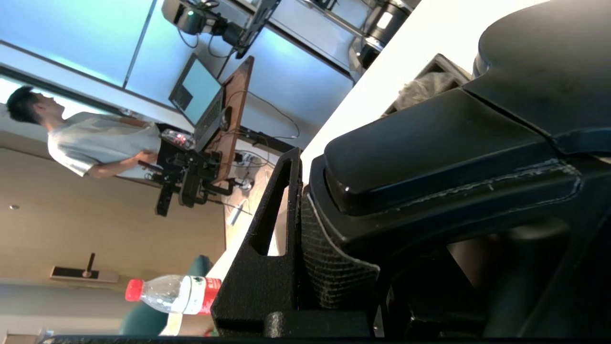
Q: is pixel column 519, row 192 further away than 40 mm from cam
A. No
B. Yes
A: B
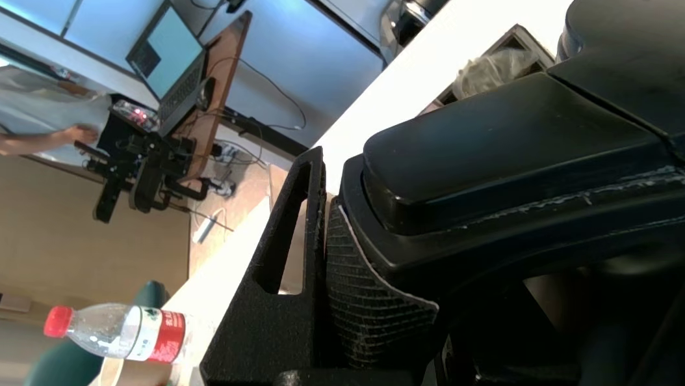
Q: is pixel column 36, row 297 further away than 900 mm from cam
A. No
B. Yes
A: B
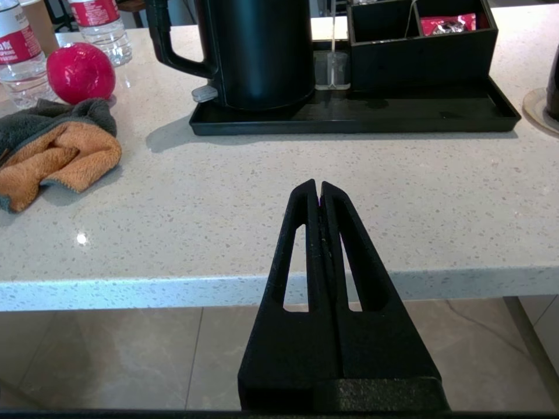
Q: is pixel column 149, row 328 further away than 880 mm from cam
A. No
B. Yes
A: B
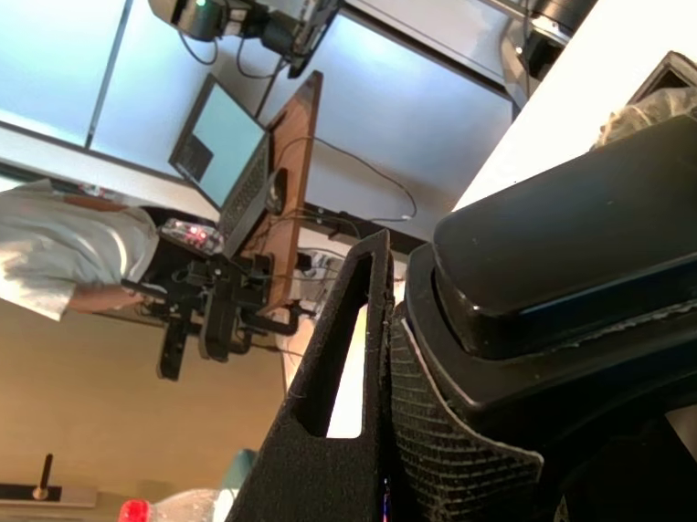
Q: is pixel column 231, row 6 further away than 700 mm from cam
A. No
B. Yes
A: B
